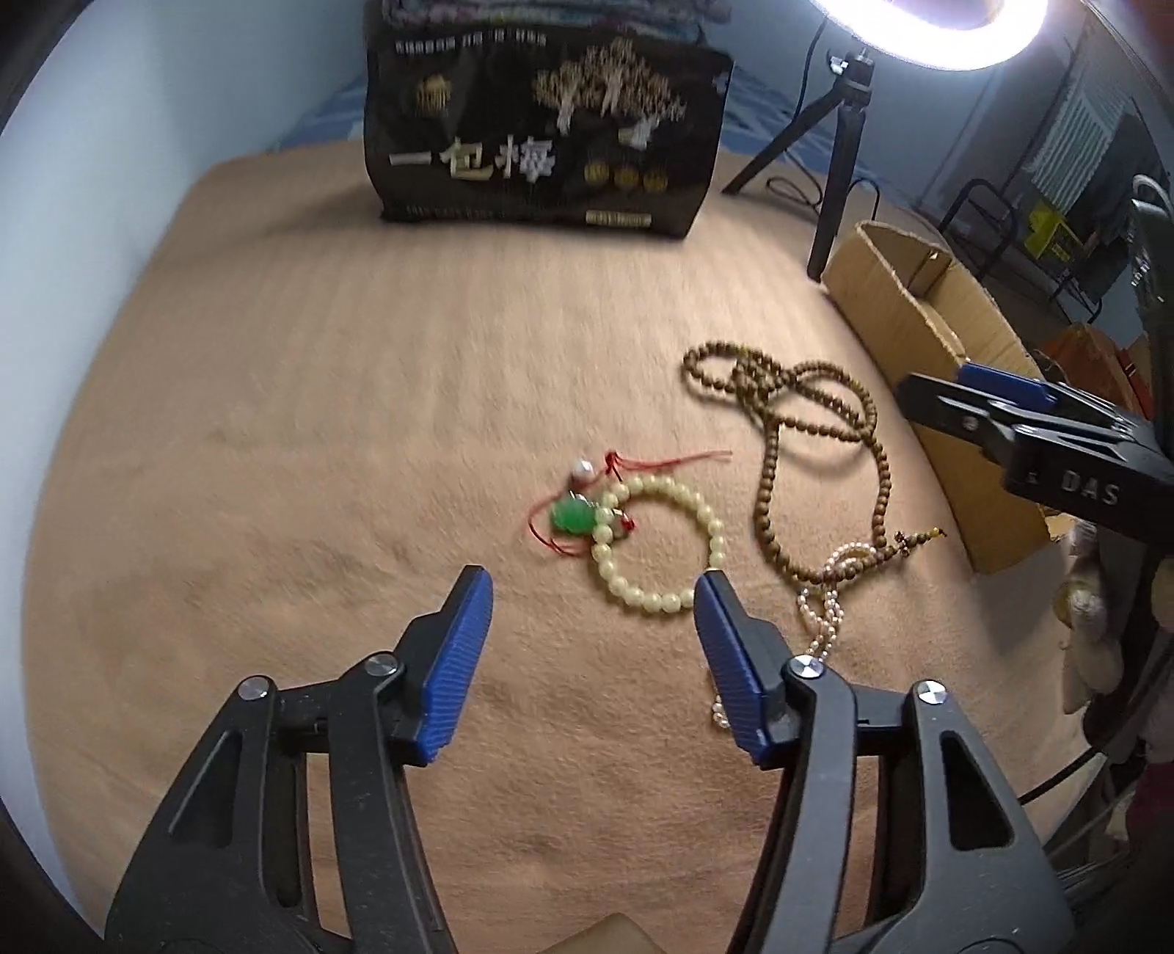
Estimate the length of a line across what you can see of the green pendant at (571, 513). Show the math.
Real size ≈ 1.9 cm
Opposite edges: (550, 508), (595, 519)
Size in pixels = √((595 - 550)² + (519 - 508)²) = 46 px
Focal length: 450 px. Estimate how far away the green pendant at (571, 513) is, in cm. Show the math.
Depth = focal length · real size / size in pixels = 450 · 1.9 / 46 = 18.6 cm
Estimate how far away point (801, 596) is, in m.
0.182
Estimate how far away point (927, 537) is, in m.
0.190
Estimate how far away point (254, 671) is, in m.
0.134
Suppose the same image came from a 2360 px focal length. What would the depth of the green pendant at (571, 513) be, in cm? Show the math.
Depth = focal length · real size / size in pixels = 2360 · 1.9 / 46 = 97.5 cm
